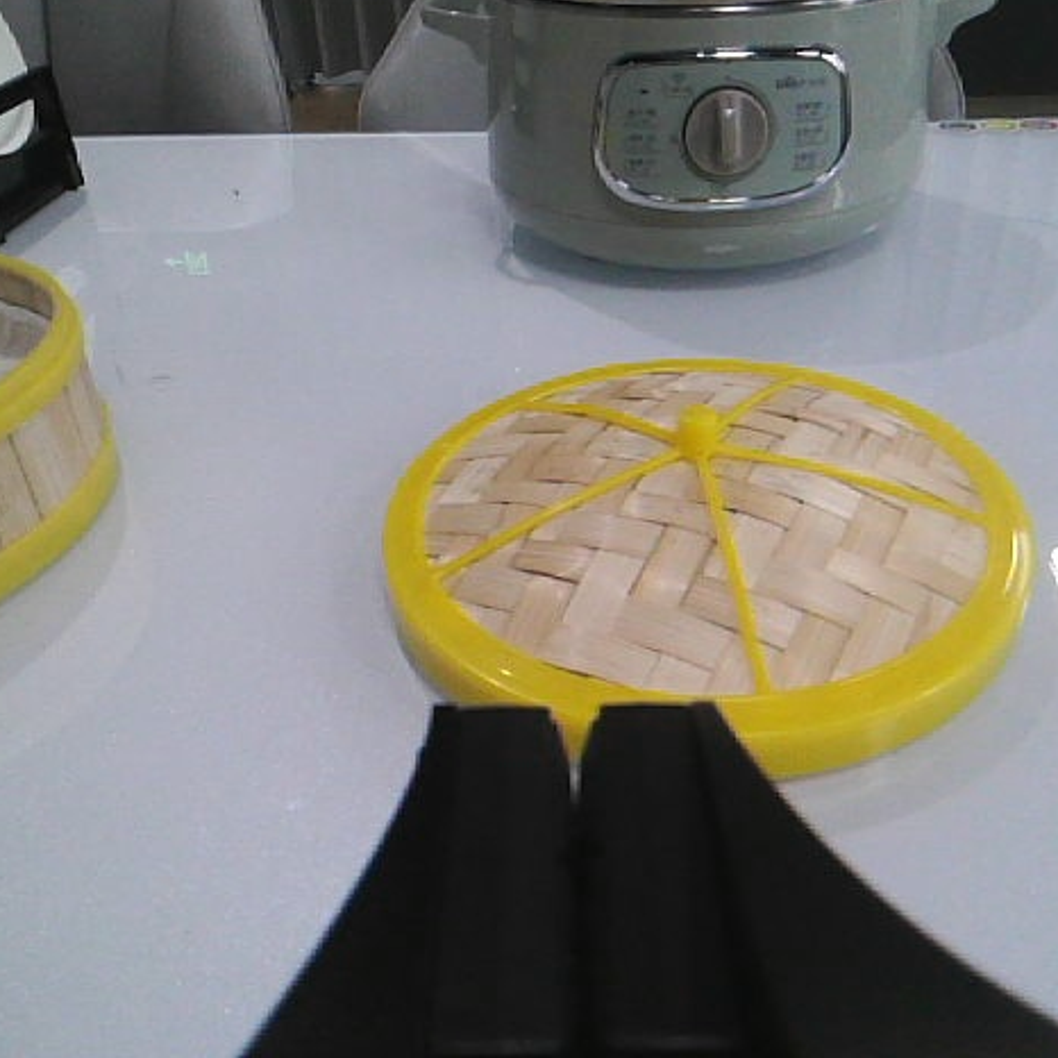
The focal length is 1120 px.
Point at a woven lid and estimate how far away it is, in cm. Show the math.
Location: (707, 559)
Opposite edges: (389, 512), (1022, 607)
Size in the image = sqrt((1022 - 389)^2 + (607 - 512)^2) = 640 px
Actual size: about 20.9 cm
Distance = focal length * actual size / size in the image = 1120 * 20.9 / 640 = 36.6 cm
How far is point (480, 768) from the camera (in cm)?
9.9
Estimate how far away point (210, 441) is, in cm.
48.0
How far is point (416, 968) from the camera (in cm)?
7.5
